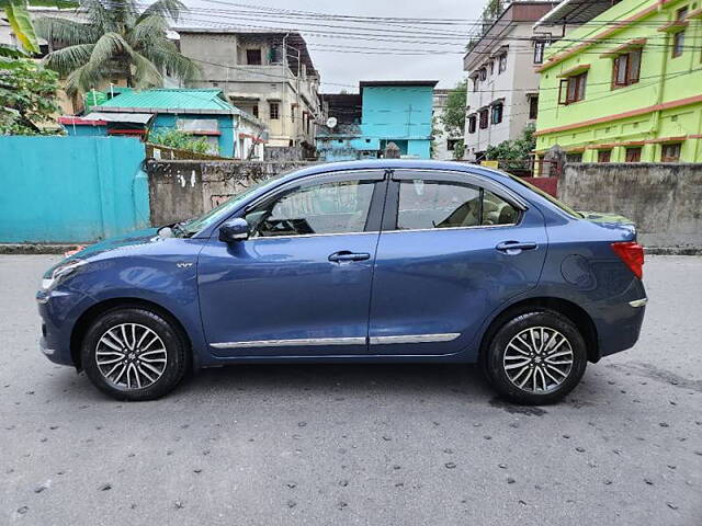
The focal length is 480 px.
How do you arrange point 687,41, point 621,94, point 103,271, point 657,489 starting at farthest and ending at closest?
point 621,94
point 687,41
point 103,271
point 657,489

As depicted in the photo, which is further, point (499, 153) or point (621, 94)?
point (499, 153)

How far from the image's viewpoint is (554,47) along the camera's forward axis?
24.5 metres

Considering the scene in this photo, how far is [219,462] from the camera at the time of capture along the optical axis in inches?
109

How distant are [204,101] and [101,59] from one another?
6404mm

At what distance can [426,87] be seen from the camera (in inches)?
1312

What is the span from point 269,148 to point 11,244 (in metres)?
18.4

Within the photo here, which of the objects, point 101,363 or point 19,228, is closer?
point 101,363

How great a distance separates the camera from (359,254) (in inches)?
130

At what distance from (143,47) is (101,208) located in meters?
19.0

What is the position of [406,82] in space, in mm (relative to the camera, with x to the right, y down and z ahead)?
(3762, -12256, 32875)

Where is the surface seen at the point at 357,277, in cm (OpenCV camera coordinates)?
(4, 10, 330)

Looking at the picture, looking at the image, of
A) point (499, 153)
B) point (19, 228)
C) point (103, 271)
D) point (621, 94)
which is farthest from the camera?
point (499, 153)

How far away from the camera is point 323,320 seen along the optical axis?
11.1 feet

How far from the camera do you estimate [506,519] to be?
2.34 m

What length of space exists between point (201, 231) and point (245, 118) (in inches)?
815

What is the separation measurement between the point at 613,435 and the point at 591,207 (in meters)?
8.85

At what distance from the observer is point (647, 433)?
3.12 m

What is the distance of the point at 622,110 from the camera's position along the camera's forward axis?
62.1 ft

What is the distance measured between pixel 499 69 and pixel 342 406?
35.1 m

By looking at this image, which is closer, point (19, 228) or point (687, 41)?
point (19, 228)

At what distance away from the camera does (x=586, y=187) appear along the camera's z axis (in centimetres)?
1070

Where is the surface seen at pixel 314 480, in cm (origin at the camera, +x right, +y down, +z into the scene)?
(-20, 119, 264)
